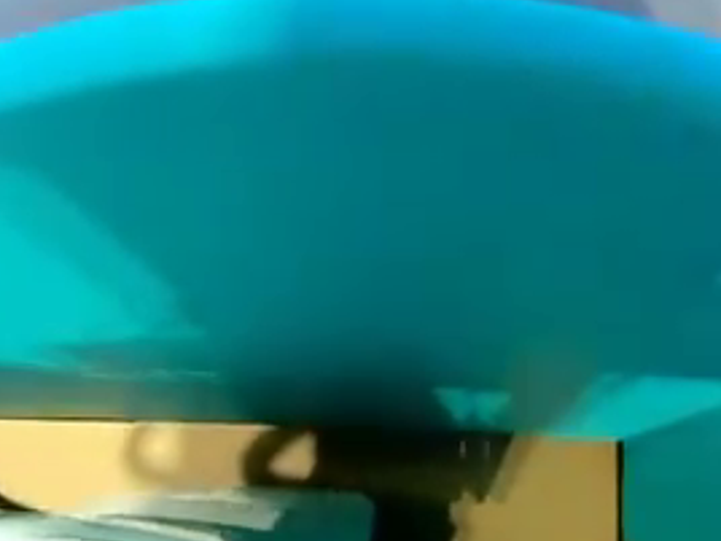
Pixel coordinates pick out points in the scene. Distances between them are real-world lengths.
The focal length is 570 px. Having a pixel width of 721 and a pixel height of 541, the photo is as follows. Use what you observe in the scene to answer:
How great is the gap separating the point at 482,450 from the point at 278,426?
0.194ft

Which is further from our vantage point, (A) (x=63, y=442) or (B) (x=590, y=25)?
(A) (x=63, y=442)

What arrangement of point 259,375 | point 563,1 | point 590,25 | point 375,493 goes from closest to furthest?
1. point 590,25
2. point 259,375
3. point 375,493
4. point 563,1

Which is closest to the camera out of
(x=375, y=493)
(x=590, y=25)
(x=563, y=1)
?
(x=590, y=25)

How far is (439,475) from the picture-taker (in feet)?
0.491

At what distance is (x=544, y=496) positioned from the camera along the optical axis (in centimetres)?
14.5

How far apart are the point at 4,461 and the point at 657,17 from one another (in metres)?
0.326

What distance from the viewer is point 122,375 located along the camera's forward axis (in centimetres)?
11.2

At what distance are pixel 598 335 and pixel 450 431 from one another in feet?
0.279

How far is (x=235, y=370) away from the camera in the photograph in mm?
106

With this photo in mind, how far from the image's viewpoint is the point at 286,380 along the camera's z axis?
11.1cm

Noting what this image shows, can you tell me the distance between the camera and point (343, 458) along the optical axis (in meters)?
0.153

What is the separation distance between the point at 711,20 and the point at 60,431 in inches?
13.13

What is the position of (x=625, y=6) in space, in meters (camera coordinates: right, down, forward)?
(0.116, -0.136, 0.234)

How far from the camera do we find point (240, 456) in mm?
156

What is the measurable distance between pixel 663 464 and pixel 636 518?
0.023 m

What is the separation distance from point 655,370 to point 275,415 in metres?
0.095

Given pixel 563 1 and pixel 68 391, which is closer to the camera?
pixel 68 391

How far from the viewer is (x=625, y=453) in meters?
0.145

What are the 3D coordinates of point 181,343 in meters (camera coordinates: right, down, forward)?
(-0.030, 0.011, 0.092)

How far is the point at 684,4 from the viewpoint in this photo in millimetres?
239

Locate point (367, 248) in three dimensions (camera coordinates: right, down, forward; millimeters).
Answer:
(1, -2, 59)

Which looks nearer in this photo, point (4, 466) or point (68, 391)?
point (68, 391)
